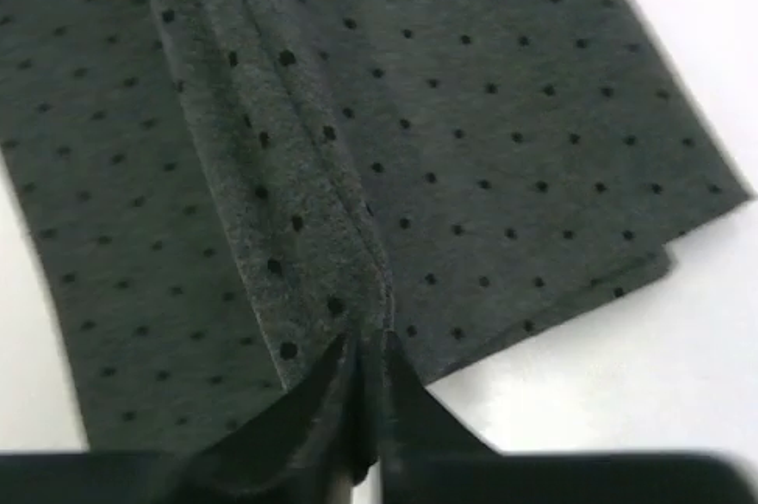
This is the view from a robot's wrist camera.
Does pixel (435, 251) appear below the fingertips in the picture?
No.
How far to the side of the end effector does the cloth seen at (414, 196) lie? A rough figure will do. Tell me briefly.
Around 16 millimetres right.
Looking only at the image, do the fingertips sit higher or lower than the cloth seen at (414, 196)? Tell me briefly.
In the image, the fingertips appear lower than the cloth seen at (414, 196).
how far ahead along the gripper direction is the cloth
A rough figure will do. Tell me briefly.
98 millimetres ahead.
